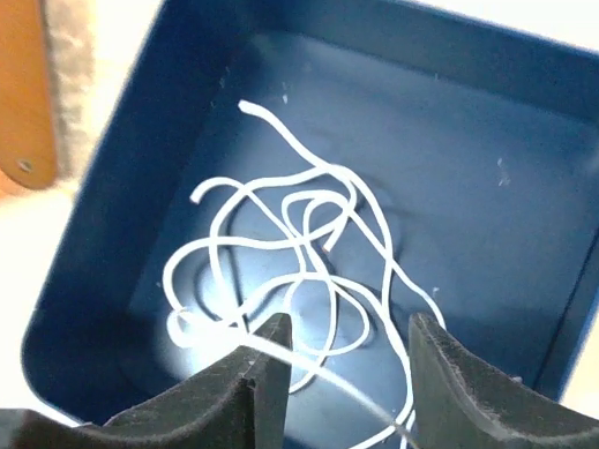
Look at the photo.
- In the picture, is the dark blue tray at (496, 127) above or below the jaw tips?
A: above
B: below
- A
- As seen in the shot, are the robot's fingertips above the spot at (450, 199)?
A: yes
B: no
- B
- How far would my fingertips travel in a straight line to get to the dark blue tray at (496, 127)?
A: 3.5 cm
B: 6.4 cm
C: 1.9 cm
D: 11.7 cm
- D
